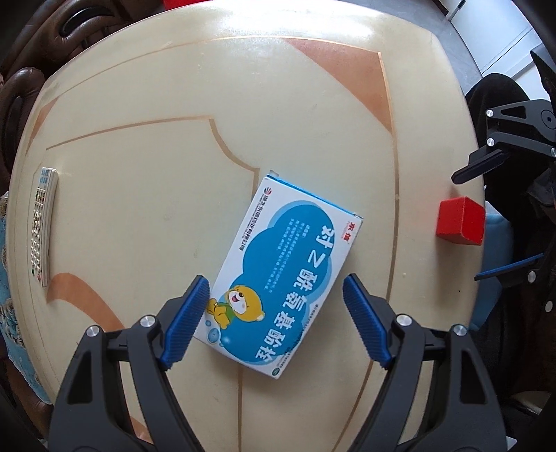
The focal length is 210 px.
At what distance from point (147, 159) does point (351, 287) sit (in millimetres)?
167

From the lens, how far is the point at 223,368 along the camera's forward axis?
131 mm

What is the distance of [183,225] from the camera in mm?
137

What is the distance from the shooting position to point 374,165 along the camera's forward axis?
137 millimetres

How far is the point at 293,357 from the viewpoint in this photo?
0.131 m

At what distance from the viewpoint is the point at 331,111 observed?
0.139 metres

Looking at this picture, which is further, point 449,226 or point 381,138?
point 381,138

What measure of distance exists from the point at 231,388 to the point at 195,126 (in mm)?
206

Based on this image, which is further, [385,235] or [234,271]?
[385,235]

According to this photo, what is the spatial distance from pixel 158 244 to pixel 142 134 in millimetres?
94

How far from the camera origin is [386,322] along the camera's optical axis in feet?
0.236

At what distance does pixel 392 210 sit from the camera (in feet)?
0.443

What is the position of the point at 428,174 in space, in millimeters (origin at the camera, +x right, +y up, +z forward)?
(119, 39, 136)

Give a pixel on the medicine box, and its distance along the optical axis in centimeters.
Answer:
[283,278], 11.2 centimeters

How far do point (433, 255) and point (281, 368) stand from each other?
0.447 feet

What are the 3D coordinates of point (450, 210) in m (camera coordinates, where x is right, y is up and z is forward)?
(0.124, 0.009, 0.117)

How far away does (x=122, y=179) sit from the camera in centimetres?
14.0

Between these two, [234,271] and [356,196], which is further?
[356,196]
